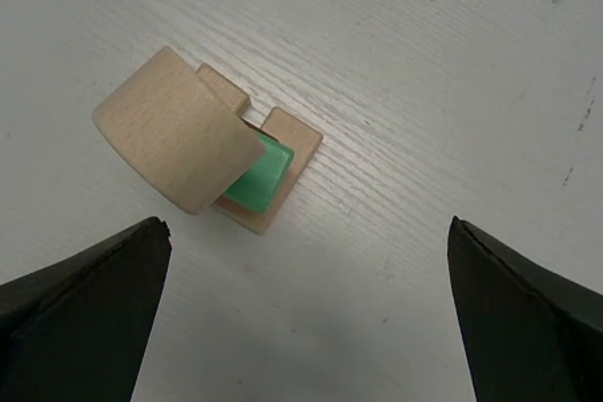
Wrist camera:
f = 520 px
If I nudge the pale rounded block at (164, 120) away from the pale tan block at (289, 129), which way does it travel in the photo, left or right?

Left.

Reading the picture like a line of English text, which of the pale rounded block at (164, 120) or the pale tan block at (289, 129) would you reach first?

The pale rounded block.

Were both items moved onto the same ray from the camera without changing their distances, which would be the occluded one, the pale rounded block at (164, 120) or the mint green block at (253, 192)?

The mint green block.

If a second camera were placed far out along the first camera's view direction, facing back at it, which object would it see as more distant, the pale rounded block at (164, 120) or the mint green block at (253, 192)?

The pale rounded block.

